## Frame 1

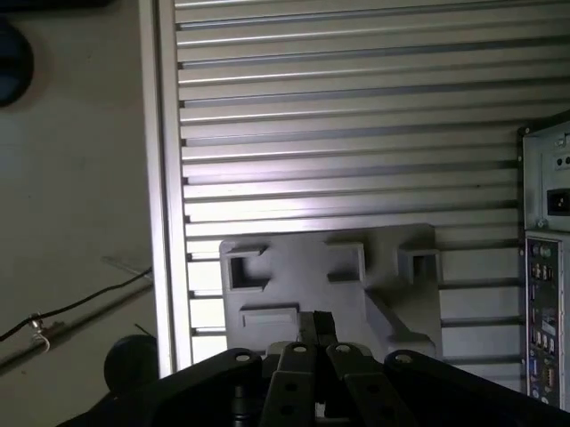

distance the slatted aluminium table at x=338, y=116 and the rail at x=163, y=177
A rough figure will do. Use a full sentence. The direct distance between the slatted aluminium table at x=338, y=116 and the rail at x=163, y=177 works out to 0.19m.
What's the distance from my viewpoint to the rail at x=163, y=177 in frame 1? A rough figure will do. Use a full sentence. Seen from the camera, the rail at x=163, y=177 in frame 1 lies at a depth of 0.37m.
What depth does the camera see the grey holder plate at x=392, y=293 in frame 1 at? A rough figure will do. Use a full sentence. In camera coordinates, the grey holder plate at x=392, y=293 in frame 1 has a depth of 0.35m.
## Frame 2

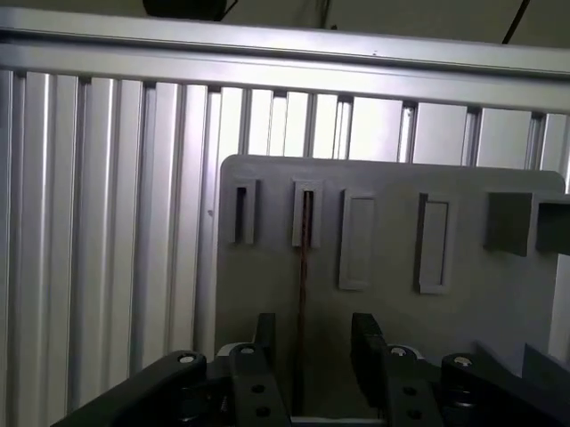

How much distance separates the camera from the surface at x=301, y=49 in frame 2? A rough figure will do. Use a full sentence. Looking through the camera, the surface at x=301, y=49 in frame 2 is about 0.21m away.
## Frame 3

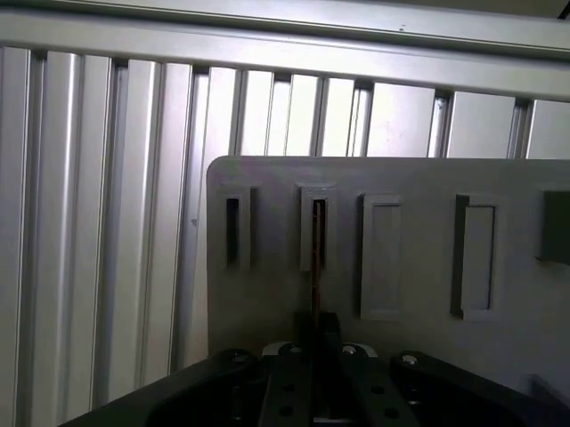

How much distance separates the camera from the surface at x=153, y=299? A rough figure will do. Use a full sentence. The camera sees the surface at x=153, y=299 at a depth of 0.18m.
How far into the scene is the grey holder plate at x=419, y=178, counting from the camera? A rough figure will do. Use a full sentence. The camera is separated from the grey holder plate at x=419, y=178 by 0.16m.
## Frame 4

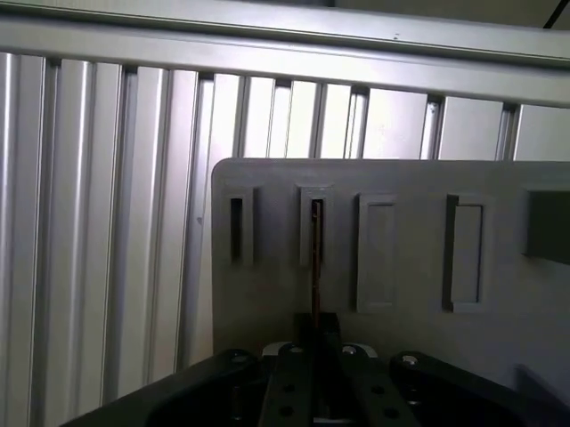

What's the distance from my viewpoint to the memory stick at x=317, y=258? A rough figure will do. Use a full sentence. The memory stick at x=317, y=258 sits 0.17m from the camera.
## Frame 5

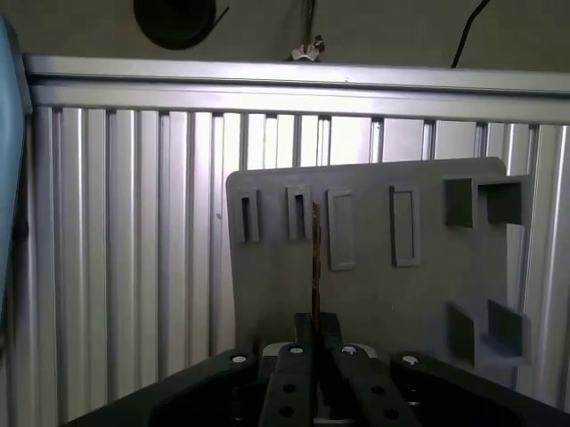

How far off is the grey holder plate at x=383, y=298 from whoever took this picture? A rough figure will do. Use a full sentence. From the viewpoint of this photo, the grey holder plate at x=383, y=298 is 0.26m away.
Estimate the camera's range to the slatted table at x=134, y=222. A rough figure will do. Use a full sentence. The distance between the lens and the slatted table at x=134, y=222 is 0.27m.
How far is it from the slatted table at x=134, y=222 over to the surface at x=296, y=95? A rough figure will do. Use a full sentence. Taking depth into account, the slatted table at x=134, y=222 and the surface at x=296, y=95 are 0.15m apart.
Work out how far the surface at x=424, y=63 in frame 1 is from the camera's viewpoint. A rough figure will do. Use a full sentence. The distance between the lens and the surface at x=424, y=63 in frame 1 is 0.35m.
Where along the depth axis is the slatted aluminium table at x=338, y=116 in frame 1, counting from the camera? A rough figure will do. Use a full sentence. The camera sees the slatted aluminium table at x=338, y=116 in frame 1 at a depth of 0.35m.
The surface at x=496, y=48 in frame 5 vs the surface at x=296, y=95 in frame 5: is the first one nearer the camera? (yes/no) no
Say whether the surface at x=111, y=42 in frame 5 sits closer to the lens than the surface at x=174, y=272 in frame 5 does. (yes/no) no
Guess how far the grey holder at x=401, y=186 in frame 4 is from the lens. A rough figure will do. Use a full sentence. The grey holder at x=401, y=186 in frame 4 lies at roughly 0.17m from the camera.
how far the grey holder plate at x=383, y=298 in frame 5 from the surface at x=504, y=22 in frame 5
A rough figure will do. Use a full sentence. The distance of the grey holder plate at x=383, y=298 in frame 5 from the surface at x=504, y=22 in frame 5 is about 1.15m.
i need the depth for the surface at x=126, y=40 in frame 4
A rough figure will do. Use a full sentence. The camera sees the surface at x=126, y=40 in frame 4 at a depth of 0.18m.
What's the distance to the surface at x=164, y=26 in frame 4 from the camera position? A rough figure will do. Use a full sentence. The range from the camera to the surface at x=164, y=26 in frame 4 is 0.18m.
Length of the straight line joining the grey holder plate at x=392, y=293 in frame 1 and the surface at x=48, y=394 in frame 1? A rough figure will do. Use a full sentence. The actual distance between the grey holder plate at x=392, y=293 in frame 1 and the surface at x=48, y=394 in frame 1 is close to 1.40m.
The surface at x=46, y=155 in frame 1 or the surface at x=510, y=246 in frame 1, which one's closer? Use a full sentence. For the surface at x=510, y=246 in frame 1 versus the surface at x=46, y=155 in frame 1, closer to the camera is the surface at x=510, y=246 in frame 1.
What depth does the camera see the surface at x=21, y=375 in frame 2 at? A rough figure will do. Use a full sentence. The distance from the camera to the surface at x=21, y=375 in frame 2 is 0.23m.
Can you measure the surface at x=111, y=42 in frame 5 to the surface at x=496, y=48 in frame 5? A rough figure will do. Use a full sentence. The direct distance between the surface at x=111, y=42 in frame 5 and the surface at x=496, y=48 in frame 5 works out to 1.16m.
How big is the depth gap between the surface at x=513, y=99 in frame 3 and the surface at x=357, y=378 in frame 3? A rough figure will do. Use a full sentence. The extra depth of the surface at x=513, y=99 in frame 3 over the surface at x=357, y=378 in frame 3 is 0.07m.
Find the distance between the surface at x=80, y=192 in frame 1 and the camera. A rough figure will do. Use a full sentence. Measured from the camera, the surface at x=80, y=192 in frame 1 is 1.19m away.
